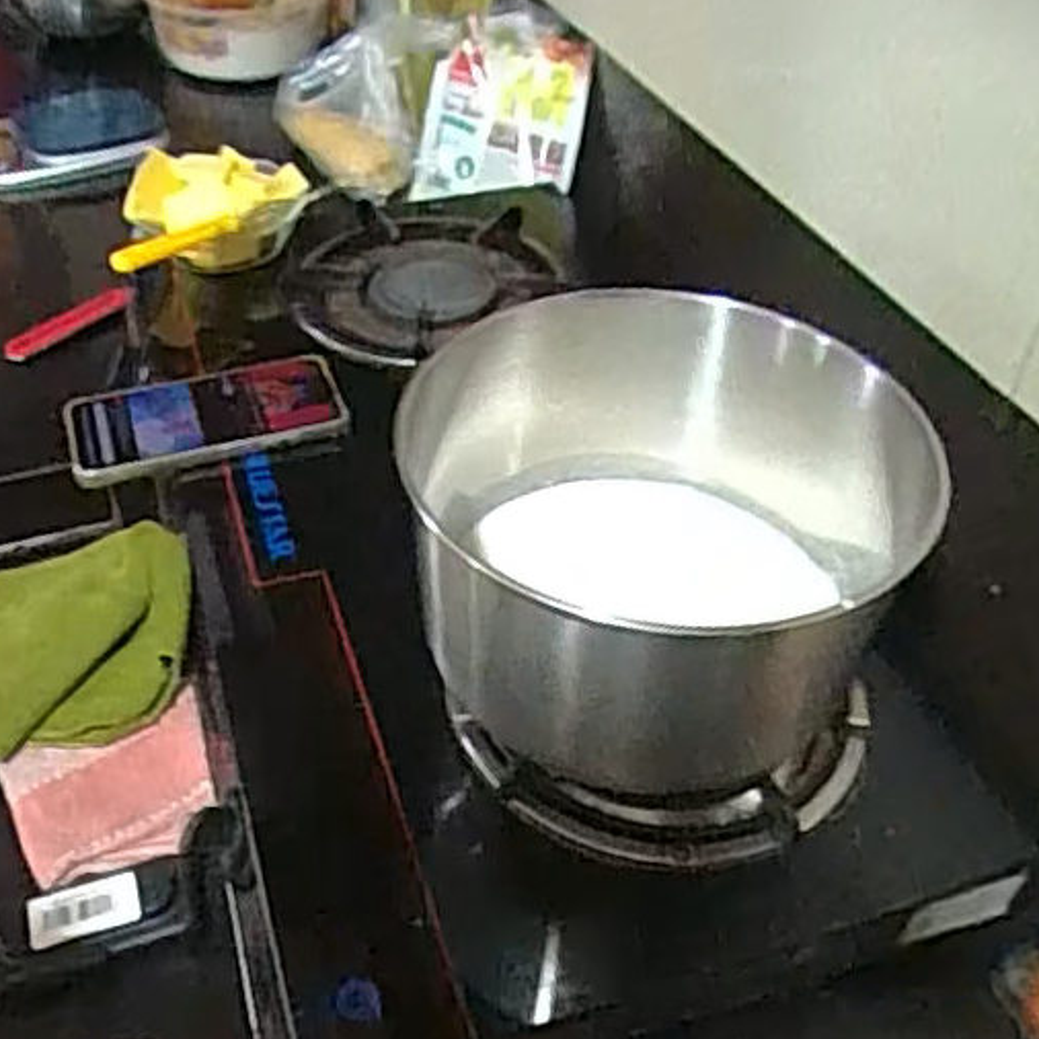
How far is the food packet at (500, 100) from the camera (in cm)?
105.2
